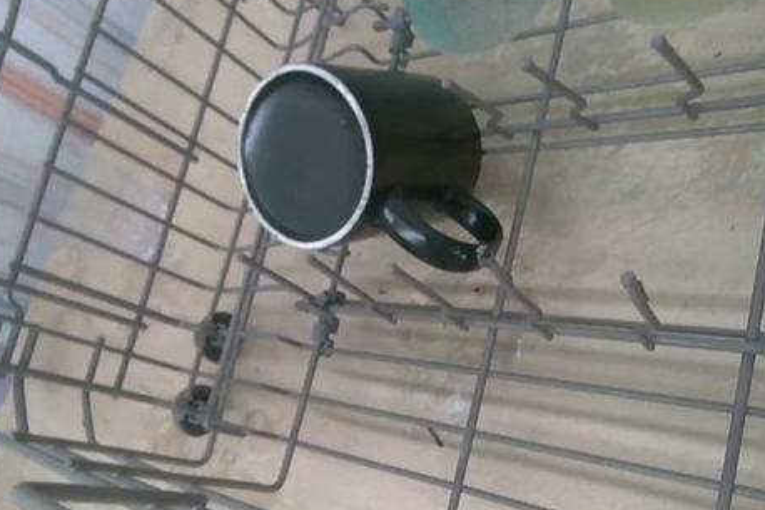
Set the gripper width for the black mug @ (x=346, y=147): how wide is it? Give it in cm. 7.6 cm
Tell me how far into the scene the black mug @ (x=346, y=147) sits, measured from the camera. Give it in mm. 277 mm
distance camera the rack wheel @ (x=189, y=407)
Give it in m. 0.431 m
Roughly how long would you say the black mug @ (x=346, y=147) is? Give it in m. 0.120 m
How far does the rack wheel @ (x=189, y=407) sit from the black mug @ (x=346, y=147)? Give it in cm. 22.6 cm
